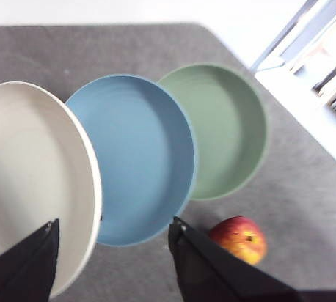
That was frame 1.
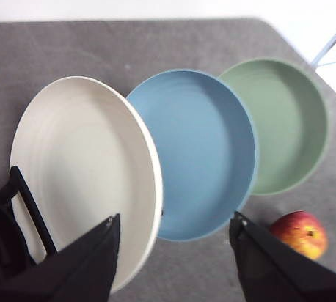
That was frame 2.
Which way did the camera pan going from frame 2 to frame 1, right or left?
right
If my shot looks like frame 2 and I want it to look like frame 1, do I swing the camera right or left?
right
